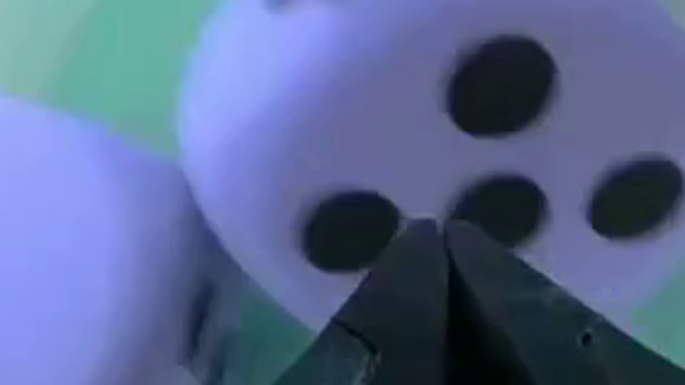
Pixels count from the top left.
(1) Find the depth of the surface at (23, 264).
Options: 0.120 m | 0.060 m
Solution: 0.120 m
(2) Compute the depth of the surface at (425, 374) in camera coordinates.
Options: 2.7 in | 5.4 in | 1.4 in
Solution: 2.7 in
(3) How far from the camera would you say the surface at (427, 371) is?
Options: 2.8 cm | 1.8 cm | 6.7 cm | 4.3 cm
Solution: 6.7 cm
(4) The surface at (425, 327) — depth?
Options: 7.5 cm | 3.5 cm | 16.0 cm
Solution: 7.5 cm
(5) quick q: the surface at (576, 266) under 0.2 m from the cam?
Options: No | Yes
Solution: Yes
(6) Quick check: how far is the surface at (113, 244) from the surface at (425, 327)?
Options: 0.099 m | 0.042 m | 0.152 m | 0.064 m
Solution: 0.064 m
